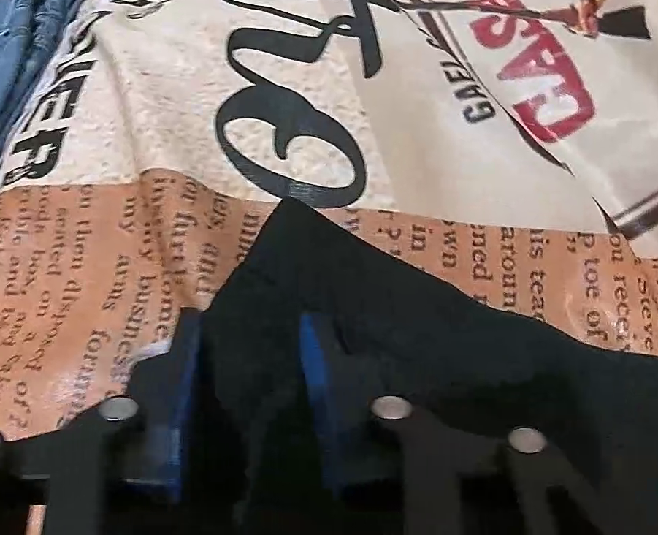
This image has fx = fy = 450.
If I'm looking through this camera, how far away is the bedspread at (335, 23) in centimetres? 18.5 cm.
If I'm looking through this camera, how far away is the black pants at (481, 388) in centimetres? 13.2 cm.
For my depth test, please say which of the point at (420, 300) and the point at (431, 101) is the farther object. The point at (431, 101).
